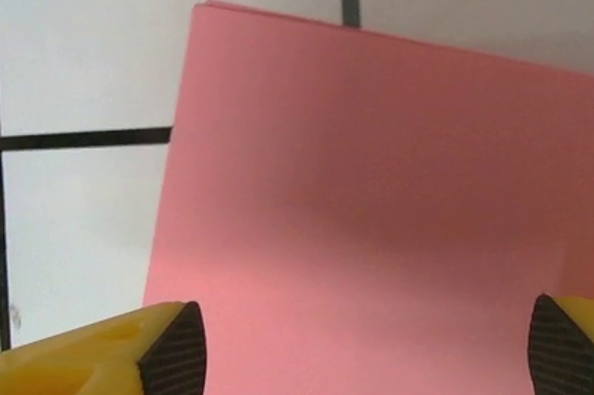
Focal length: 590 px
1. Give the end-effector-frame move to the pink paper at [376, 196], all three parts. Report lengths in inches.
0.1 inches to the right, 0.2 inches up and 1.1 inches forward in the gripper frame.
